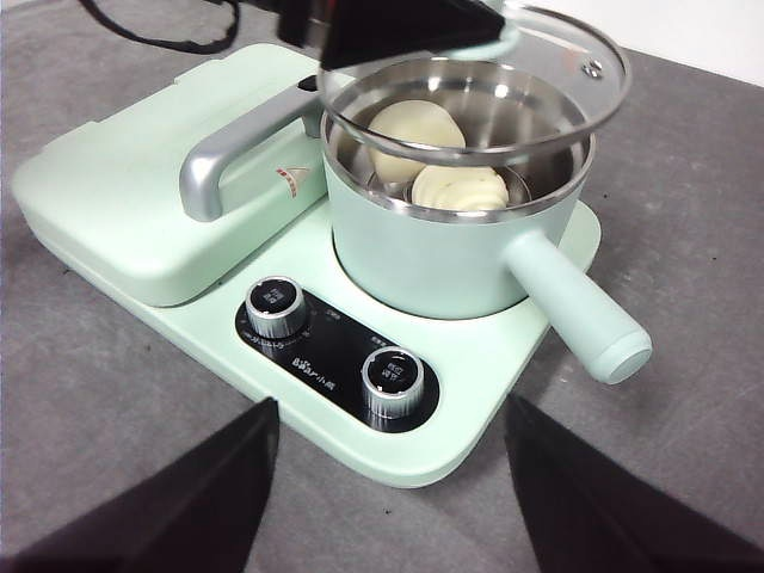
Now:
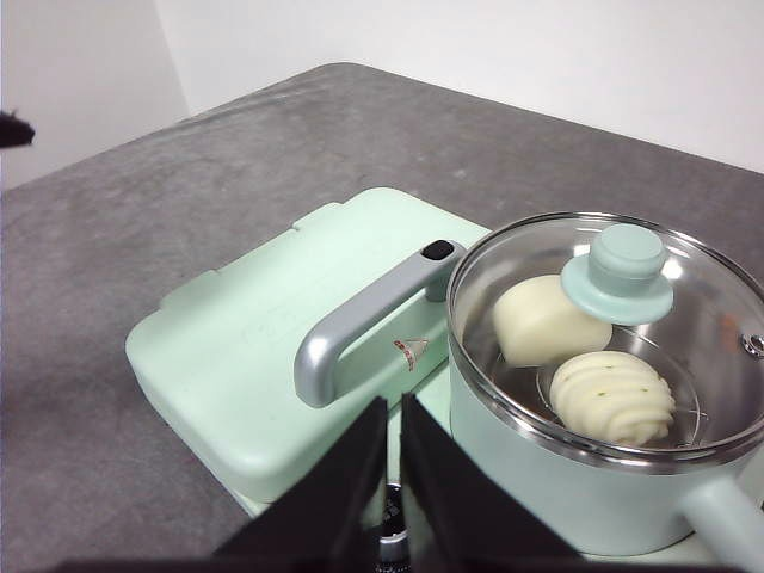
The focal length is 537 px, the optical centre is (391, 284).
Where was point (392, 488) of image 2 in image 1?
[277, 282]
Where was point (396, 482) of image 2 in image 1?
[281, 277]
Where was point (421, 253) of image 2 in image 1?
[297, 86]
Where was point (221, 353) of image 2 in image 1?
[108, 186]
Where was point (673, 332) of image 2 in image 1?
[513, 143]
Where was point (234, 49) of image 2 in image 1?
out of view
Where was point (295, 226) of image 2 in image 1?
[175, 81]
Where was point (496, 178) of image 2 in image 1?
hidden
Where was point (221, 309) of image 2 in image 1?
[105, 151]
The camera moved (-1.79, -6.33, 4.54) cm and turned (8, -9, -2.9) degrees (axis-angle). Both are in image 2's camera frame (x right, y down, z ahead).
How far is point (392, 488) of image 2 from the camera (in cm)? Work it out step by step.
In image 1: (277, 282)
Lens distortion: small
Corrected for the turn = (277, 282) rotated by (-8, 9, 2.9) degrees = (361, 353)
Disparity in y = 353 - 488 = -135 px
Pixels from centre = 353 - 284 = 69 px
Depth = (focal length × move down - pixels from centre × move ahead) / disparity = (537 × (-6.33) - 69 × 4.54) / (-135) = (-3399.21 - 313.26) / (-135) = -3712.47 / (-135) = 27.5 cm
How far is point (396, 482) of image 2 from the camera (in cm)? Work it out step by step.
In image 1: (281, 277)
Lens distortion: small
Corrected for the turn = (281, 277) rotated by (-8, 9, 2.9) degrees = (365, 348)
Disparity in y = 348 - 482 = -134 px
Pixels from centre = 348 - 284 = 64 px
Depth = (focal length × move down - pixels from centre × move ahead) / disparity = (537 × (-6.33) - 64 × 4.54) / (-134) = (-3399.21 - 290.56) / (-134) = -3689.77 / (-134) = 27.5 cm
